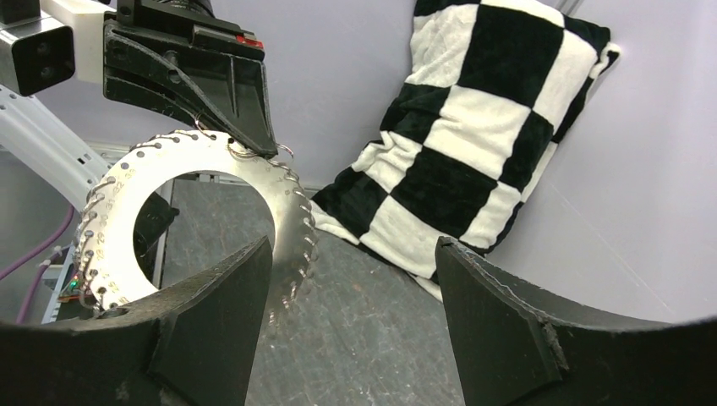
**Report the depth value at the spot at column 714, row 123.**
Around 21.8 in

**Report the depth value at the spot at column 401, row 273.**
Around 30.0 in

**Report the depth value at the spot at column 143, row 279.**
Around 8.1 in

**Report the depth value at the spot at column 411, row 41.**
Around 29.3 in

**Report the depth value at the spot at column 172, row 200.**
Around 27.3 in

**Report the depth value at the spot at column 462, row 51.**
Around 26.0 in

